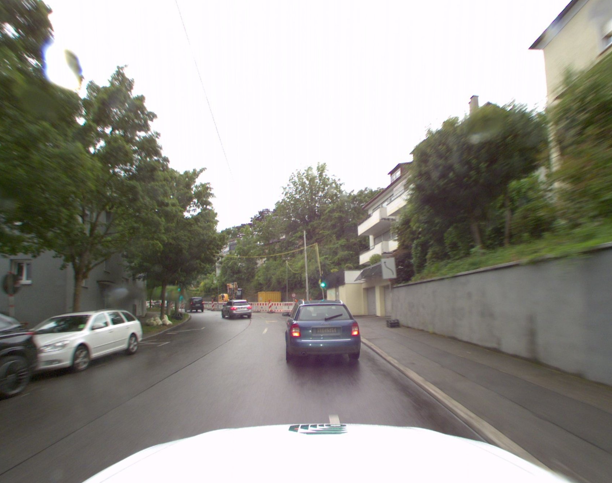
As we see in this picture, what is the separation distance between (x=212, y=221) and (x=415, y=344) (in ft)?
57.2

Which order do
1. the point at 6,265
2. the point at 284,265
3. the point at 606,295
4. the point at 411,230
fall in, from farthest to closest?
the point at 284,265, the point at 6,265, the point at 411,230, the point at 606,295

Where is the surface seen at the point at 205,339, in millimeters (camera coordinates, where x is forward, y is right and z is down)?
(13183, -3827, 3724)

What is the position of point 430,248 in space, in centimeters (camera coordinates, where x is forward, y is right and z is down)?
(1464, 520, 33)

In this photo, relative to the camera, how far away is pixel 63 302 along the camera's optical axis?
17357 mm

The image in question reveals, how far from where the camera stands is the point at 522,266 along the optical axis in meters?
6.90

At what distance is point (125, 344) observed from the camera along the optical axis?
10.4 m

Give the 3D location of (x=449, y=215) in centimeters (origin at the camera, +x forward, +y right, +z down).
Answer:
(1316, 533, -91)

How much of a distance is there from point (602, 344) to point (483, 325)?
11.3ft

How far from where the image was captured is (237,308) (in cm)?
2642

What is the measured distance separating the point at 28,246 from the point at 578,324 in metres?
18.9

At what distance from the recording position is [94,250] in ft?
51.3

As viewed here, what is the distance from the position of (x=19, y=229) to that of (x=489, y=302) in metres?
14.2

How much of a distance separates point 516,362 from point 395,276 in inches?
334

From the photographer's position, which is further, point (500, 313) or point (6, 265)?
point (6, 265)

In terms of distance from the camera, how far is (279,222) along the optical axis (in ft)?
174

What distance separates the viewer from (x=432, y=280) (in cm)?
1151

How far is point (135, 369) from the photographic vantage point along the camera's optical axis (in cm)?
766

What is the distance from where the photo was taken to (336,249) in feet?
130

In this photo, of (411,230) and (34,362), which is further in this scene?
(411,230)

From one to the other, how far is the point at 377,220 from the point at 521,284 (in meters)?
22.5

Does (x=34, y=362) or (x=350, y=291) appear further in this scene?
(x=350, y=291)

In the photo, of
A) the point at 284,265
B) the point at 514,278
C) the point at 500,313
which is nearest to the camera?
the point at 514,278
